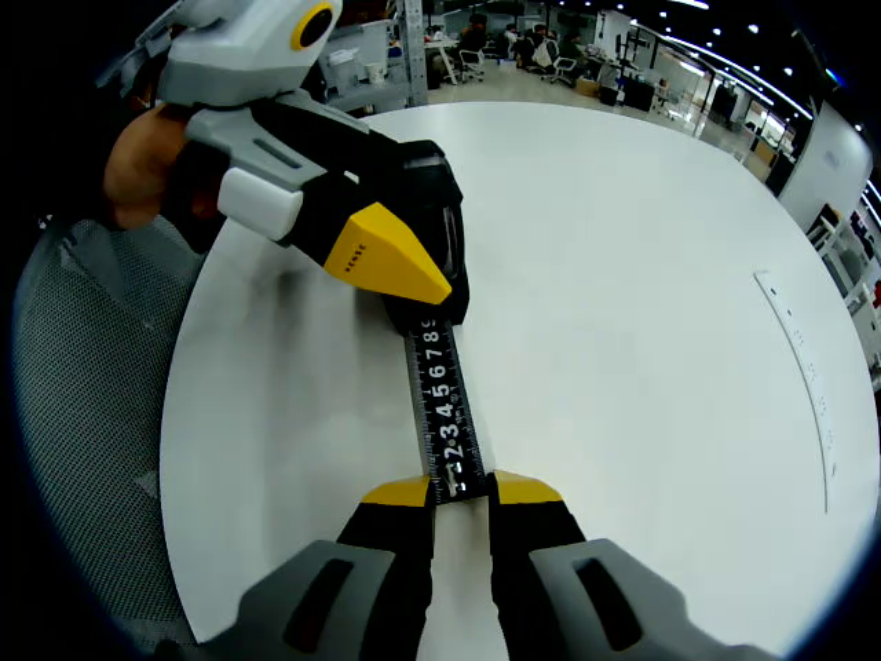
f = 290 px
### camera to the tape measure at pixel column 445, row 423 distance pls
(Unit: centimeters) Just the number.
12.4

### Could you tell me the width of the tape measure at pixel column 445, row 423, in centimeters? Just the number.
2.4

